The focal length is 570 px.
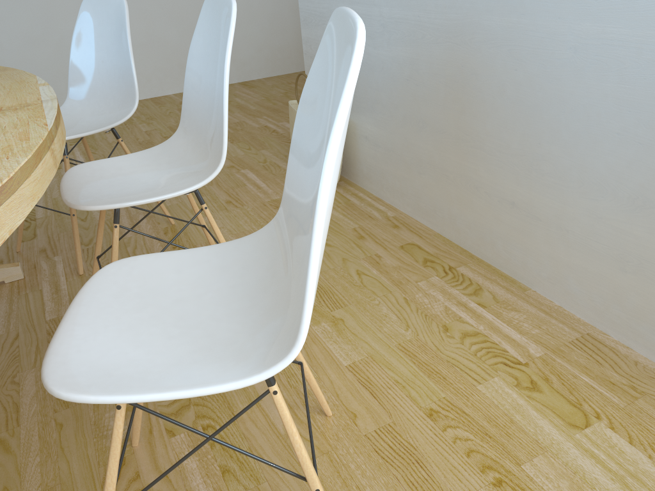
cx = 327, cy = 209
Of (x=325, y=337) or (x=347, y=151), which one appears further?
(x=347, y=151)

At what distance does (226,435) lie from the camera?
4.18 ft

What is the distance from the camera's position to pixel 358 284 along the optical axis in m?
1.81

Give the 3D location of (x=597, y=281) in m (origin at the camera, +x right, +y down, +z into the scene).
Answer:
(0.70, 0.19, 1.47)

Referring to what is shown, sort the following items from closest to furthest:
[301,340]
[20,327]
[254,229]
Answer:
1. [301,340]
2. [20,327]
3. [254,229]

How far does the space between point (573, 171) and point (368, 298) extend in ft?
2.25

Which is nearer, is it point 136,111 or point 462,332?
point 462,332

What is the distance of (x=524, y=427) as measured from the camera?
123cm

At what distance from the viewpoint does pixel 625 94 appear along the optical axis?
1.26 m

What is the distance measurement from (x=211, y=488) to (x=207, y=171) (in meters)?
0.74

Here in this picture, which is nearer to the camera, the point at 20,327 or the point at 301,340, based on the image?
the point at 301,340

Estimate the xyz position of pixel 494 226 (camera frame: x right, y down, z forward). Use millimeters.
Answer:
(527, 53, 1784)

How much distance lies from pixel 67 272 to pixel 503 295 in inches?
59.1

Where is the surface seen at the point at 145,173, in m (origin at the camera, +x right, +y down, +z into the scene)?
(-0.51, -0.10, 1.59)

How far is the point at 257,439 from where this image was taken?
1257 mm

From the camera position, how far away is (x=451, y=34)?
1735 millimetres

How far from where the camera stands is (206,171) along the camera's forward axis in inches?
58.2

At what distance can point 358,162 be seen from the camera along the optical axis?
2506mm

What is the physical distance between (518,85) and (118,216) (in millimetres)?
1110

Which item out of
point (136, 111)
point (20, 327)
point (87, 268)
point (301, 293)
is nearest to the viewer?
point (301, 293)

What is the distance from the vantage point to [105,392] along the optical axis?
2.41ft

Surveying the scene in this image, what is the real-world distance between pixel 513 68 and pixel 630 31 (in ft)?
1.17

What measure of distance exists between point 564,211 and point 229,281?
959 millimetres
